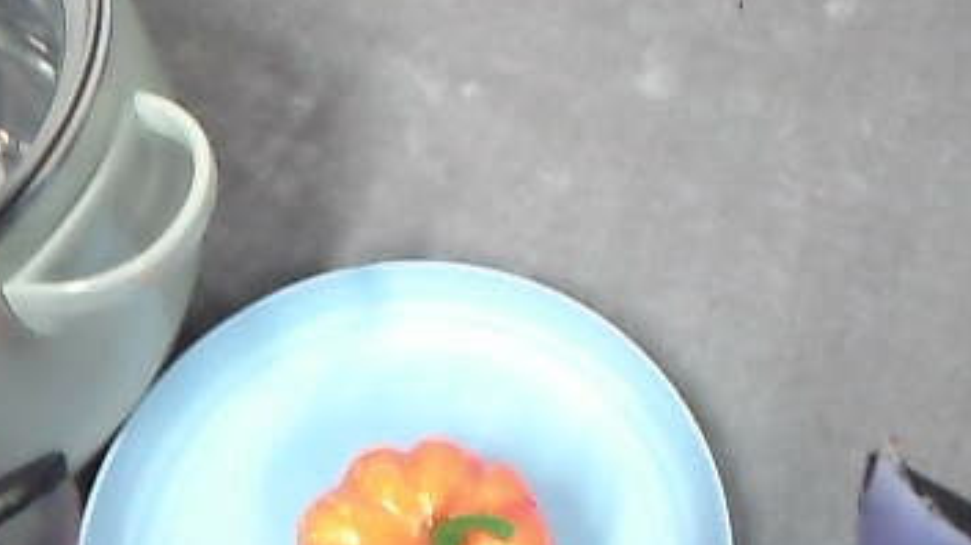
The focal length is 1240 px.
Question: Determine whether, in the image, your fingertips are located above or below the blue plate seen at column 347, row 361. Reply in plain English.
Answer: The fingertips appear below the blue plate seen at column 347, row 361 in the image.

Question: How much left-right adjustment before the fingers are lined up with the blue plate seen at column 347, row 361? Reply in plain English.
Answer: To line the gripper up with the blue plate, it needs to move 42mm left.

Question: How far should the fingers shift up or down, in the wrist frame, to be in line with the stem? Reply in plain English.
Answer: Viewed through the wrist-mounted camera, the stem is displaced vertically from the gripper's boresight by 121mm down.

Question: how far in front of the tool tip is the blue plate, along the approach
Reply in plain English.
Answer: Along the gripper's pointing direction, the blue plate lies ahead of the fingertips by 273mm.

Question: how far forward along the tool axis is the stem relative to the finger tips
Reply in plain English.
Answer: The forward distance from the fingertips along the approach axis to the stem is 169mm.

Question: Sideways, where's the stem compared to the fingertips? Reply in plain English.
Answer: The left/right displacement of the stem relative to the tool tip is 4mm left.

